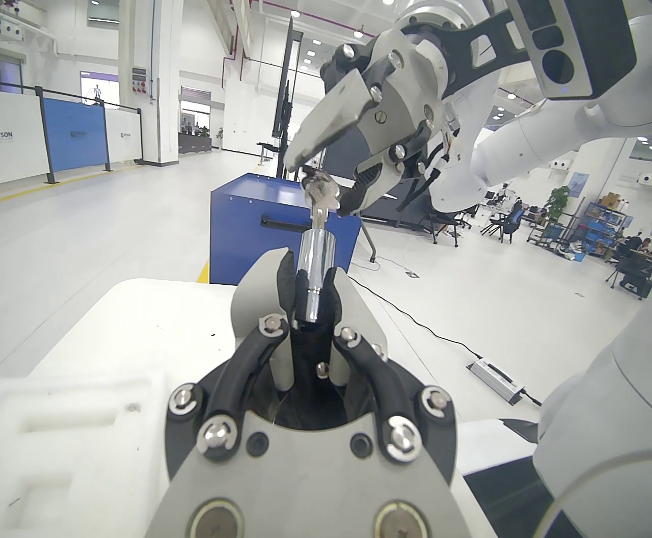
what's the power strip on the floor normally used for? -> plugging in electrical devices
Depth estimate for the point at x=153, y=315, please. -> ~48 centimeters.
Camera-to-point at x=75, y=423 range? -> ~25 centimeters.
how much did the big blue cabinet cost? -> i can't tell its price from a photo.
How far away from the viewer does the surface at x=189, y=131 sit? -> ~625 centimeters.
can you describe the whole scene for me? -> a gripper in the foreground holds a shiny metal cylinder upright, while another robot arm's gripper reaches in at the top of it. they're in a big, bright indoor space with a pale floor, a blue cabinet and a cable running across the floor. further back there are white and blue barrier panels on the left, and chairs, shelves and a plant on the right.
